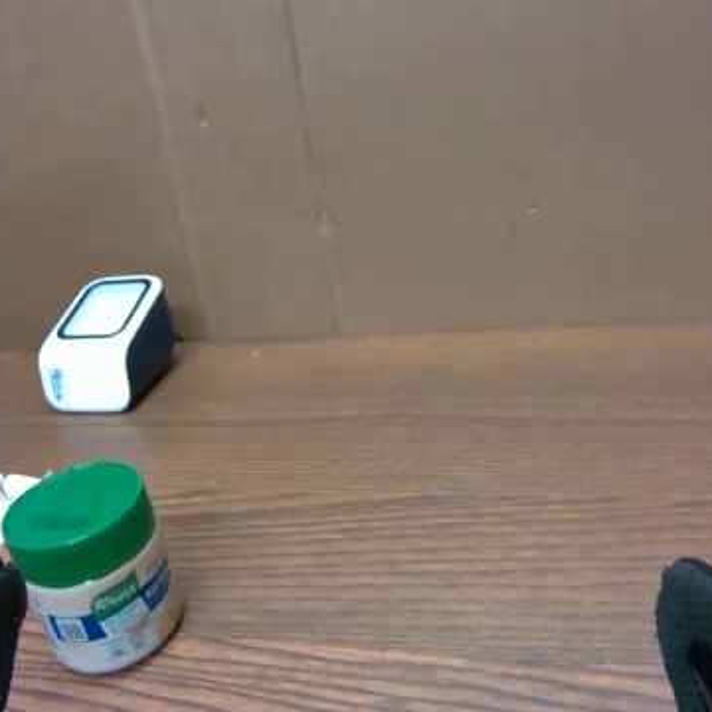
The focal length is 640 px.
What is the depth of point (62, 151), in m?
0.650
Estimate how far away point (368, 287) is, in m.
0.641
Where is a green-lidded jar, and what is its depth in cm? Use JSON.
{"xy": [84, 536], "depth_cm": 28.3}
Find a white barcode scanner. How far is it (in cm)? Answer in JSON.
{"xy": [105, 356], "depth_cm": 55.5}
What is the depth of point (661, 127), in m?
0.523
